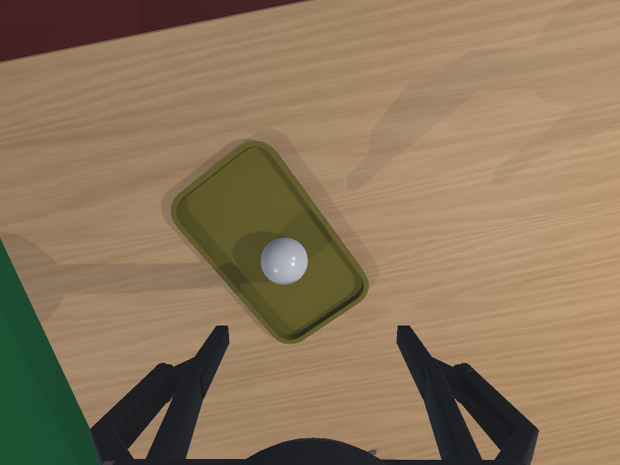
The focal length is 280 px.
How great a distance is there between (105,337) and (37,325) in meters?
0.38

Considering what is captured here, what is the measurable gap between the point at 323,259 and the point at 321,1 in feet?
0.68

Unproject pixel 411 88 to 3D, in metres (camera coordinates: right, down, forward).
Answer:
(0.084, -0.119, 0.235)

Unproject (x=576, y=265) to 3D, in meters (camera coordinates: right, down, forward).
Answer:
(0.261, 0.032, 0.279)

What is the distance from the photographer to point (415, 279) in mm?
276

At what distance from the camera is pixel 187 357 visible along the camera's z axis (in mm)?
288

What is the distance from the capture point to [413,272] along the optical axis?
0.28 metres

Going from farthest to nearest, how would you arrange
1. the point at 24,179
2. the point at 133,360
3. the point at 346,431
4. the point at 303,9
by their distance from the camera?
the point at 346,431 > the point at 133,360 > the point at 24,179 > the point at 303,9

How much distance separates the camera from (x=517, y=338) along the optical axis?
0.973 feet

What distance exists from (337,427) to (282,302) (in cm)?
16.4

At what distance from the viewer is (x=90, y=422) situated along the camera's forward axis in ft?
0.99

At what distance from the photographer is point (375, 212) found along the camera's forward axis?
25.9cm

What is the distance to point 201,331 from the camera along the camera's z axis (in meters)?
0.28

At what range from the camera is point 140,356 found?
11.24 inches

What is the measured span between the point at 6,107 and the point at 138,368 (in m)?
0.26

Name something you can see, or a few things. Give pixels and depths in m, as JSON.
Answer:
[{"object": "tray", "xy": [257, 216], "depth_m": 0.253}, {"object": "ball", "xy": [284, 261], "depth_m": 0.223}]

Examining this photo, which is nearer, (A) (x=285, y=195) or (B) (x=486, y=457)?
(A) (x=285, y=195)
